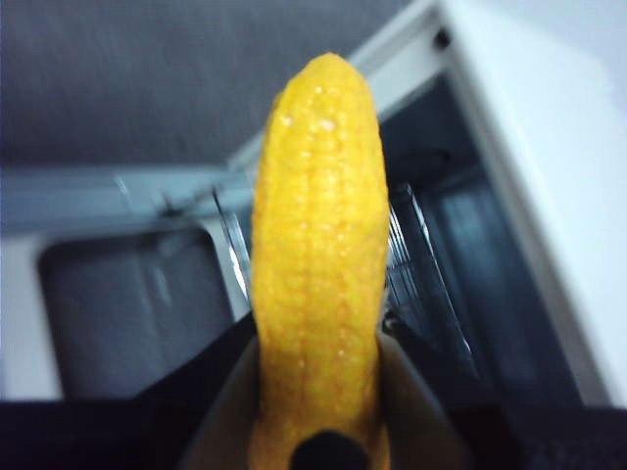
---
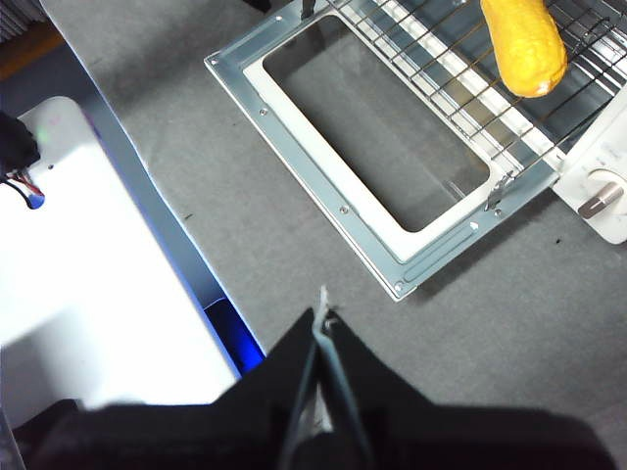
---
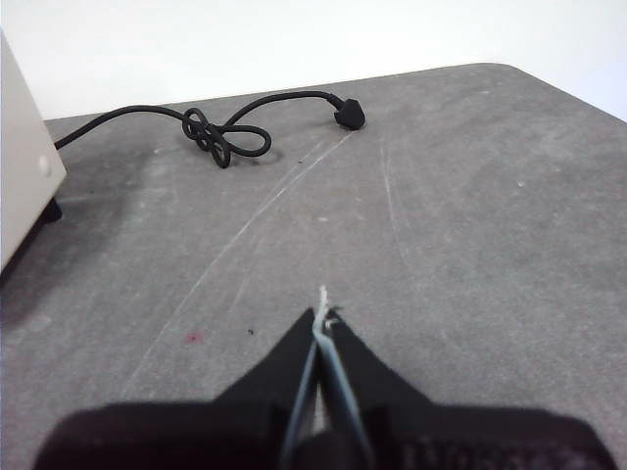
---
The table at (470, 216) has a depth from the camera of 36.6 cm.
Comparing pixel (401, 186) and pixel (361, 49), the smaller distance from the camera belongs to pixel (401, 186).
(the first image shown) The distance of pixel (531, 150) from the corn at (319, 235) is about 10.7 cm.
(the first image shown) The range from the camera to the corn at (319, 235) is 9.6 cm.
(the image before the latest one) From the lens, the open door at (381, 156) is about 41.7 cm away.
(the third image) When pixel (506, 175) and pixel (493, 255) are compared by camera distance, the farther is pixel (506, 175).
